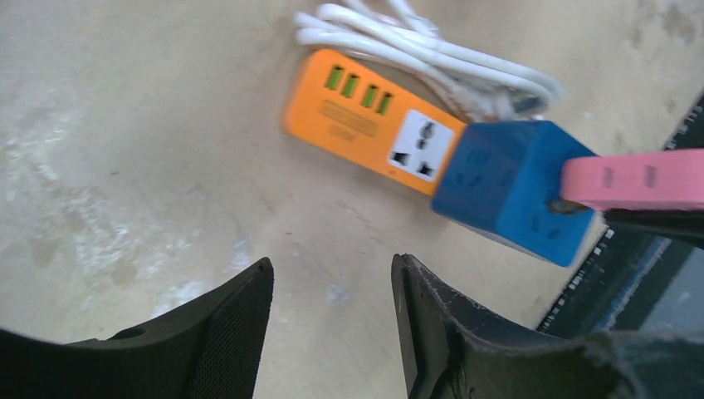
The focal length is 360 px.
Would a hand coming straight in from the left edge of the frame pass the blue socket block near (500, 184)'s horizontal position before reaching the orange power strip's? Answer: No.
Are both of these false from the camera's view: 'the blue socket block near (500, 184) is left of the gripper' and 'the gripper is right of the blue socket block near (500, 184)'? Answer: Yes.
